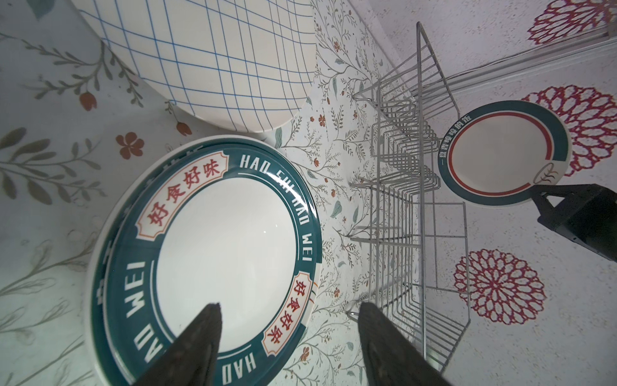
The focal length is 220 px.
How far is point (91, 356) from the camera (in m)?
0.106
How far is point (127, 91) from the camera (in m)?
0.146
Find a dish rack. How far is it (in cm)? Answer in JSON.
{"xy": [393, 292], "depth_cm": 45.9}
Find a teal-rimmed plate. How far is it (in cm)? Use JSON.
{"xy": [189, 252], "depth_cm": 16.4}
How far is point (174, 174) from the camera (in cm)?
13.8
